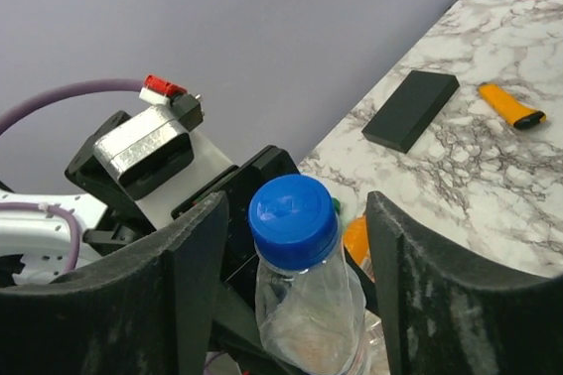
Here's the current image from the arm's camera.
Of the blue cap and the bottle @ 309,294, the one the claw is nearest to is the blue cap.
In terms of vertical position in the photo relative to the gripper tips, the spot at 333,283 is further down.
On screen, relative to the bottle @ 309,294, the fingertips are higher.
